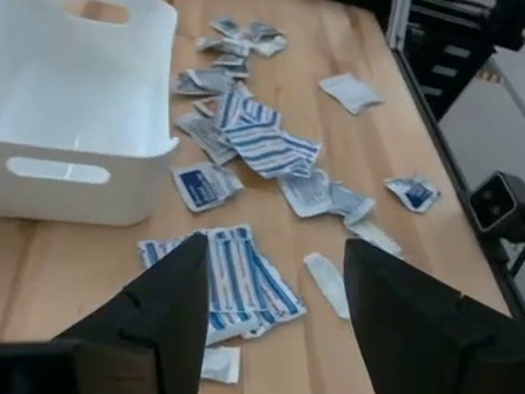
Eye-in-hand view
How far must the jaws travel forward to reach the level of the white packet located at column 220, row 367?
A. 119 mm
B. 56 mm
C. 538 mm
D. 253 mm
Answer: A
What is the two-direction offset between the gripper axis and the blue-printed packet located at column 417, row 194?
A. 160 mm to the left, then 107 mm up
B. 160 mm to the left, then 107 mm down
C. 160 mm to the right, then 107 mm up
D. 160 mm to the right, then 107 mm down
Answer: D
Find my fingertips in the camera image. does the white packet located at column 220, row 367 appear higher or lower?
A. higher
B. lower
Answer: B
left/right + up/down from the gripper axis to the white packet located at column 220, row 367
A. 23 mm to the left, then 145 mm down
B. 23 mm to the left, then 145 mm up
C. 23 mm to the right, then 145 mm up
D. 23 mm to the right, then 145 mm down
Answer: A
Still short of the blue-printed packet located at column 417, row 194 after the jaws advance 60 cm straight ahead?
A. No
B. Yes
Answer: A
